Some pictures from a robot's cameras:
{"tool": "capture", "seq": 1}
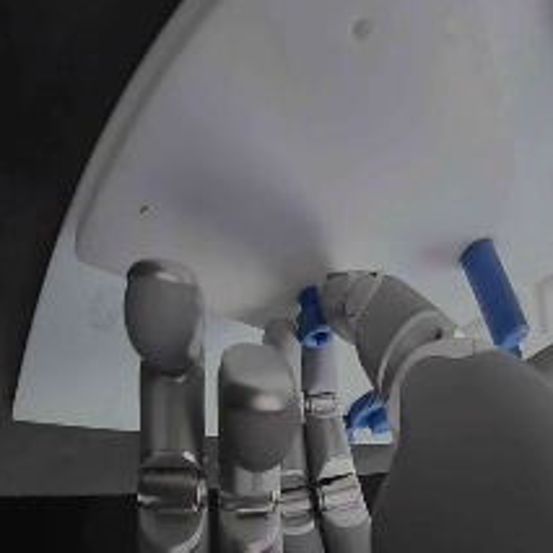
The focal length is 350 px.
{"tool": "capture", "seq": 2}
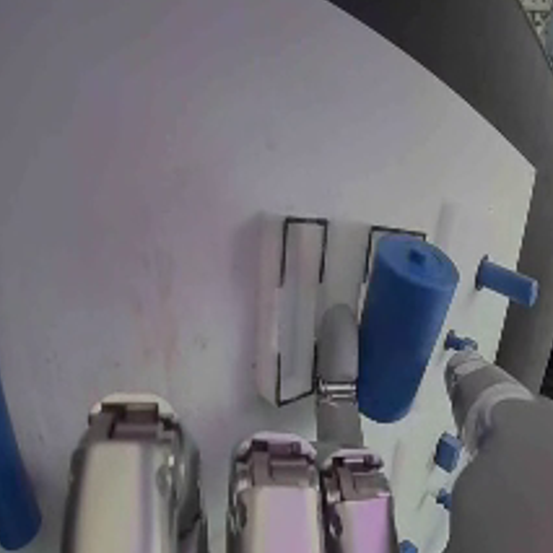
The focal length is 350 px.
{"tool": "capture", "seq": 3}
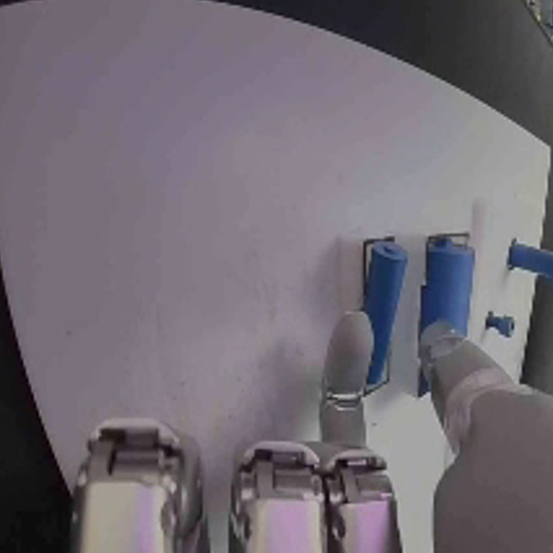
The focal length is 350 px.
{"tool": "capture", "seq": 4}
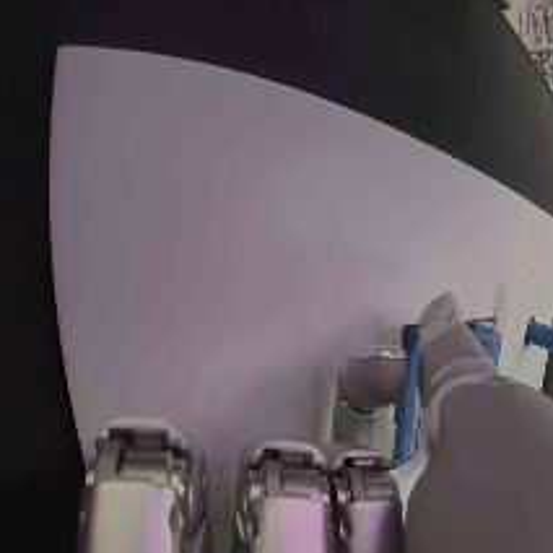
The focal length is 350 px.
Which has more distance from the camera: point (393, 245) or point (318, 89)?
point (393, 245)

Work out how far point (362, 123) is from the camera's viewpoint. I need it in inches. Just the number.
5.3

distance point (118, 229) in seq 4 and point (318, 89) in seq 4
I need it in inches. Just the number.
2.9

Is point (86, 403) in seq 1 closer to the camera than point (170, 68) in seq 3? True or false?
False

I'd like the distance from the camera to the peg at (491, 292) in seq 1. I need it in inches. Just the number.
4.7

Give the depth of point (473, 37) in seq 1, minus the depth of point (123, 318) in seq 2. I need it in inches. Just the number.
-1.3

